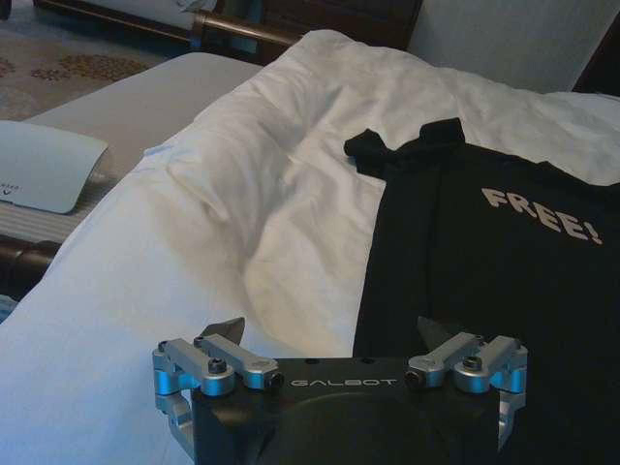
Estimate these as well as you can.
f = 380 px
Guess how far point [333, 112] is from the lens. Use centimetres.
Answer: about 73.1cm
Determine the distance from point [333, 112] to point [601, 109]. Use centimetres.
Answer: about 118.4cm
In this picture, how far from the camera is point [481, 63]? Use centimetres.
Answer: about 329.1cm
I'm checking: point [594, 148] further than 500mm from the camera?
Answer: yes
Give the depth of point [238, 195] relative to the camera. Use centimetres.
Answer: about 36.6cm
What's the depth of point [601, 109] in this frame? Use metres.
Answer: about 1.350m
